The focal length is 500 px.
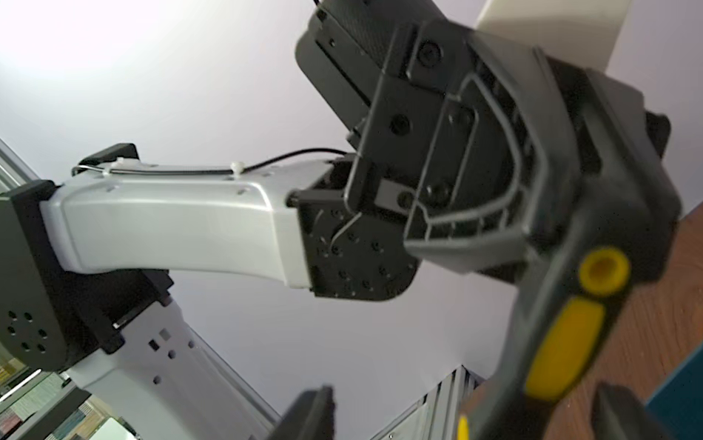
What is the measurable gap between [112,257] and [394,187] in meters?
0.248

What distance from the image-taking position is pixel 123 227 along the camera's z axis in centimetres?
34.2

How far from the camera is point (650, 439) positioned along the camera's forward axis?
0.074 m

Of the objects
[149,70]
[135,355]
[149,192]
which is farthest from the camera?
[149,70]

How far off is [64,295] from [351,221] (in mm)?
223

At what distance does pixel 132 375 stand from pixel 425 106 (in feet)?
1.070

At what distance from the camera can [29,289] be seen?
374mm

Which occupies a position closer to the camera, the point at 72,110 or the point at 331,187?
the point at 331,187

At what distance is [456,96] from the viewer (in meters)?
0.146

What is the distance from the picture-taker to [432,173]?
160mm

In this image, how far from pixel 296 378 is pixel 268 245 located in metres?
0.558

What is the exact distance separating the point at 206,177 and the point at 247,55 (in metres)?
0.358

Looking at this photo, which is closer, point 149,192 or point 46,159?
point 149,192

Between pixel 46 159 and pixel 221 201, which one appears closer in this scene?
pixel 221 201

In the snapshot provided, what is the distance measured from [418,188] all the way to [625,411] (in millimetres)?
92

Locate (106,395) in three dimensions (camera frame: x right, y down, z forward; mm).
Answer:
(-169, 111, 413)

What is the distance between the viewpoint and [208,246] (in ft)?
1.063

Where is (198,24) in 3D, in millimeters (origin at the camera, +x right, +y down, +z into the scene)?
(-189, -234, 640)

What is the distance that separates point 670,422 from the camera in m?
0.299

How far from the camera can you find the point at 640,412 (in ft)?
0.259

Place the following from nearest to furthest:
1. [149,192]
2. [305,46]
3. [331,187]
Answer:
[305,46] < [331,187] < [149,192]

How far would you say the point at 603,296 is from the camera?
8.3cm

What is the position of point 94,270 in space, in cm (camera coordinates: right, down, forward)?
(-16.5, 2.7, 37.0)
